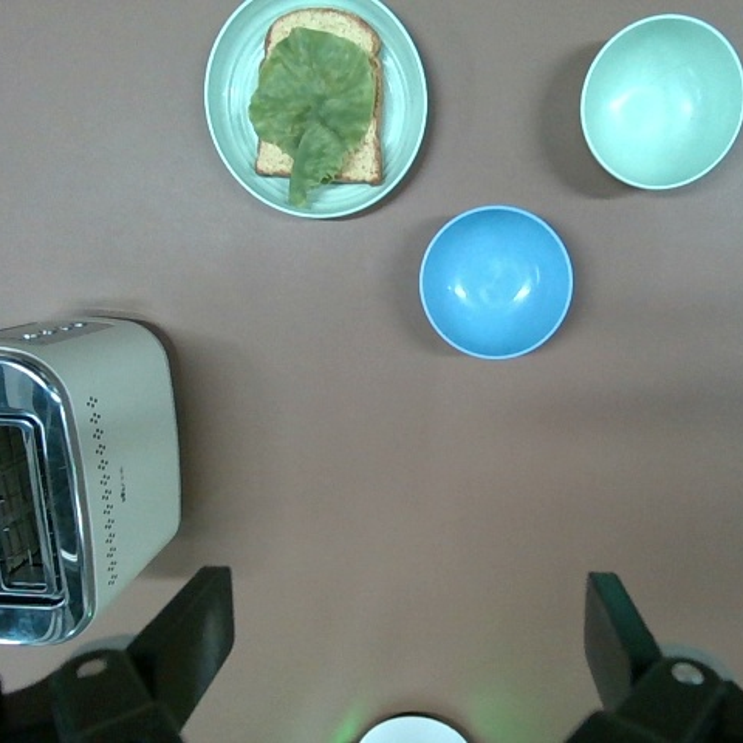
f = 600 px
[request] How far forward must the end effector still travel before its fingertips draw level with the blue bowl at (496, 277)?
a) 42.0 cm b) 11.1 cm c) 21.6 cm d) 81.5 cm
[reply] a) 42.0 cm
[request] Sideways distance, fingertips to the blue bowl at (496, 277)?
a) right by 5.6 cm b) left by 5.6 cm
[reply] a) right by 5.6 cm
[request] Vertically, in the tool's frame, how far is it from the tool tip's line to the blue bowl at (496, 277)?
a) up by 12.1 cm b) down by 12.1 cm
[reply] a) up by 12.1 cm
